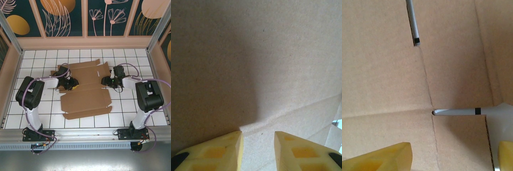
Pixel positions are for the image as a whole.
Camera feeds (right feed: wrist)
(1) Give the up/down error between the gripper's forward axis and the cardboard at <455, 54>, measured in the wrist camera view. Report lengths in mm.
Solution: up by 47 millimeters
(2) how far forward along the tool axis is the cardboard at <455, 54> relative to the finger tips
Report lengths in mm.
Solution: 40 millimeters
